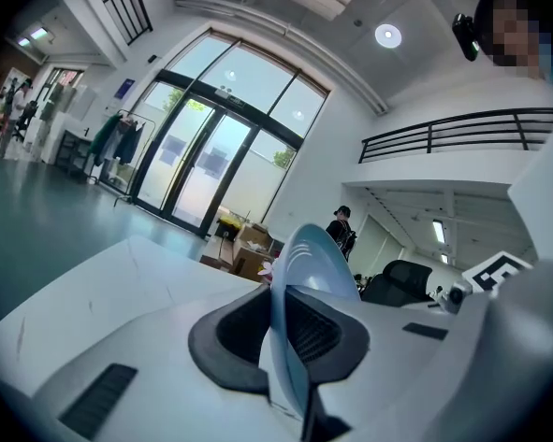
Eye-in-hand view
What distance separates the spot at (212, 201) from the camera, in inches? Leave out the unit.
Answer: 96.0
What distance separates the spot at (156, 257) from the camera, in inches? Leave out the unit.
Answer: 13.9
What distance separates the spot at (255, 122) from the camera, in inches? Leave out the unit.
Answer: 94.3
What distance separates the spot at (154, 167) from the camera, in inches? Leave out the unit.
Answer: 78.8
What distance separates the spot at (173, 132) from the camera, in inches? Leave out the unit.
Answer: 78.1
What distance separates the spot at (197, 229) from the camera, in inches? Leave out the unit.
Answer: 96.4
